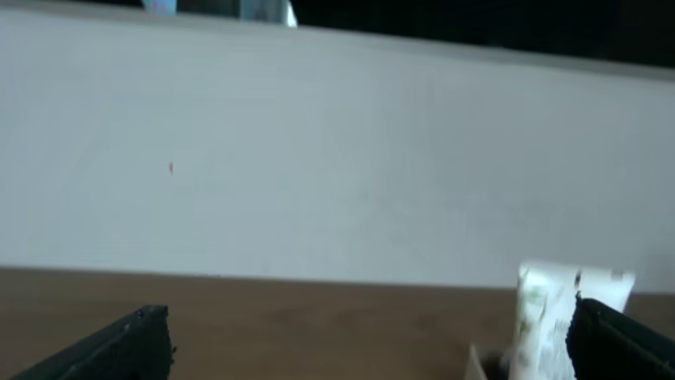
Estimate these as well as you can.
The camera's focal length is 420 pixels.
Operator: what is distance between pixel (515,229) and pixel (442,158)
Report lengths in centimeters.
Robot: approximately 17.4 centimeters
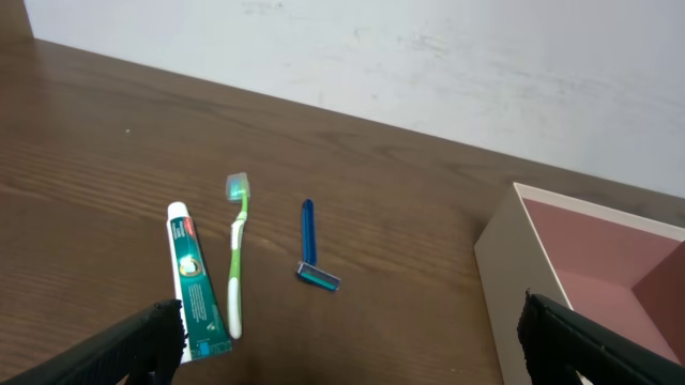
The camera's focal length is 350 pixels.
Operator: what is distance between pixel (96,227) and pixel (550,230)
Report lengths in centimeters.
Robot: approximately 43.3 centimeters
